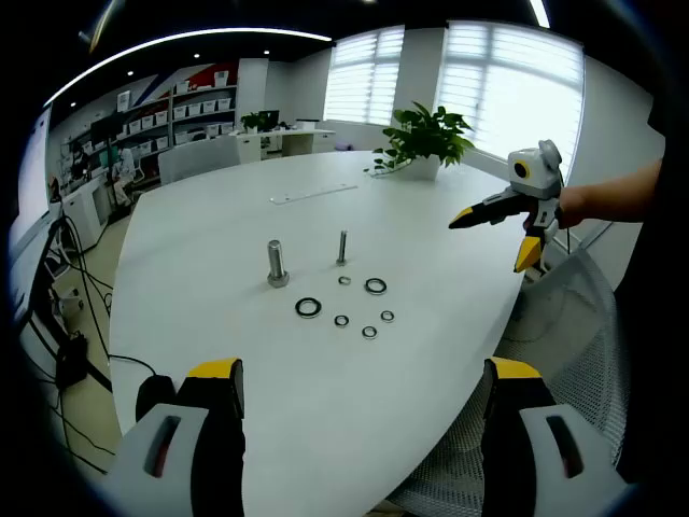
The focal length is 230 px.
which is nearer, the large bolt at (x=277, y=264) or the white table at (x=216, y=215)
Tell me briefly.
Pretty sure it's the large bolt.
Estimate how far from the lens the thin small bolt at (x=341, y=248) is. Tell me briefly.
I'd say 37.5 centimeters.
Between pixel (x=385, y=250) and pixel (x=322, y=71), what's closest to the camera? Tell me briefly.
It looks like pixel (x=385, y=250) is nearer.
Quick one: depth of pixel (x=205, y=154)? Tell me briefly.
Somewhere near 82.6 centimeters.
So how far is the white table at (x=216, y=215) from the thin small bolt at (x=341, y=248)? Tell me briefly.
That's roughly 37.0 centimeters.
Would you say pixel (x=228, y=227) is behind pixel (x=489, y=143), depth-wise, from the camera's view? Reply YES or NO.
NO
